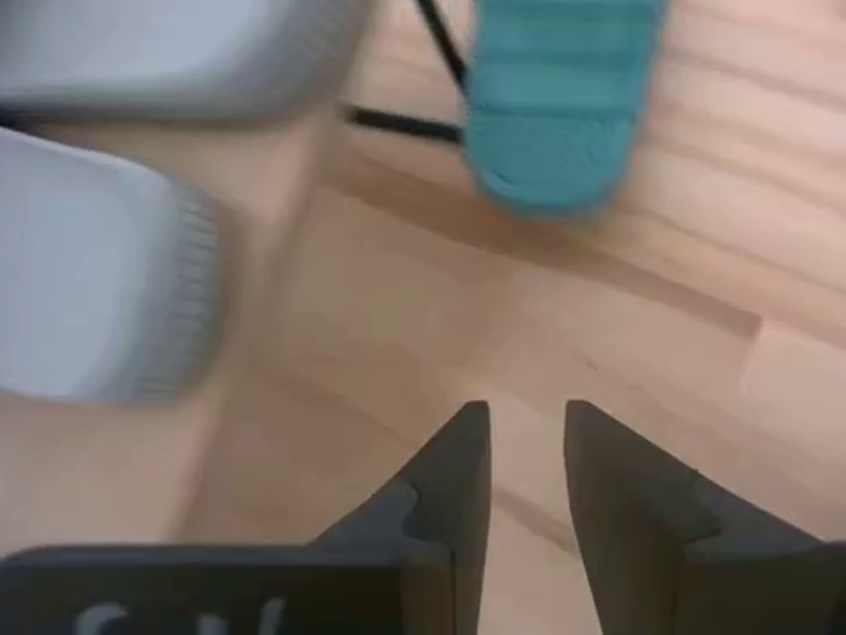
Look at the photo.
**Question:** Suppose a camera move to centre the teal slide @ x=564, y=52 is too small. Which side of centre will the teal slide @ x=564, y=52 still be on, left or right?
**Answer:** Right.

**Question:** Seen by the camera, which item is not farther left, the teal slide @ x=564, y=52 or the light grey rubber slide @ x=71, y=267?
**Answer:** The teal slide.

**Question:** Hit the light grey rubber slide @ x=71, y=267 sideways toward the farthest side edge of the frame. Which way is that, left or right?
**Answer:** Right.

